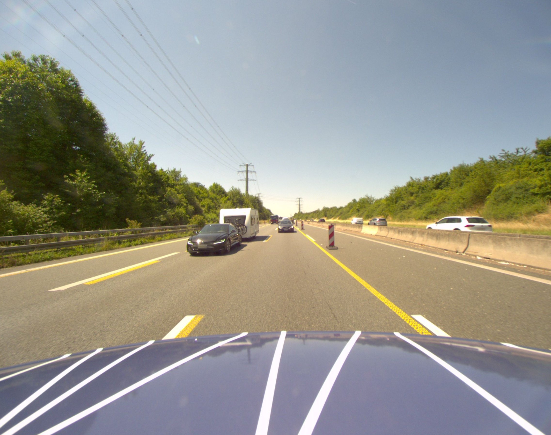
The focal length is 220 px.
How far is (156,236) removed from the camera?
62.4 feet

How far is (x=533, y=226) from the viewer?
10.4 metres

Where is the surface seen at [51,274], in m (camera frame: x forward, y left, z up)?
(7.88, 7.72, -1.99)

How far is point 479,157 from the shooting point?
3711 centimetres

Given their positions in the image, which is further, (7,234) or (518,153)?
(518,153)

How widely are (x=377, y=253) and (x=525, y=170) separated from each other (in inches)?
1569

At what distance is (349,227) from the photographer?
26577 mm

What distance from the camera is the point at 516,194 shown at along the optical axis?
28.8 meters

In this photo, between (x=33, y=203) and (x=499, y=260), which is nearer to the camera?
(x=499, y=260)

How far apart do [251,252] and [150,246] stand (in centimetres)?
887

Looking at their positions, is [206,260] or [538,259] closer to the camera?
[538,259]

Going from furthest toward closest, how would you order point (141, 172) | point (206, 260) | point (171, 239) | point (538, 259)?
point (141, 172) → point (171, 239) → point (206, 260) → point (538, 259)

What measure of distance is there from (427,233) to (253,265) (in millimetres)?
9110

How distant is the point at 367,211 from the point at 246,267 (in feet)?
253

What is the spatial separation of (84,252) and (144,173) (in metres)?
18.7

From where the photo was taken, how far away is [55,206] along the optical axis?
56.5ft

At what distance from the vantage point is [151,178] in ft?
107

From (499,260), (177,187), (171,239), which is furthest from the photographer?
(177,187)

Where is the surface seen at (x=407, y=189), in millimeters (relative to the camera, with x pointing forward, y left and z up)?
(58803, -36083, 7698)

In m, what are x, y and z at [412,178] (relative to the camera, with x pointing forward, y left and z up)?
(65.84, -41.92, 11.85)

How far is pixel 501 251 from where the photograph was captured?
22.1 ft

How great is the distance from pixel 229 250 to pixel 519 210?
3705 cm

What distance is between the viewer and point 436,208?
42.4 meters
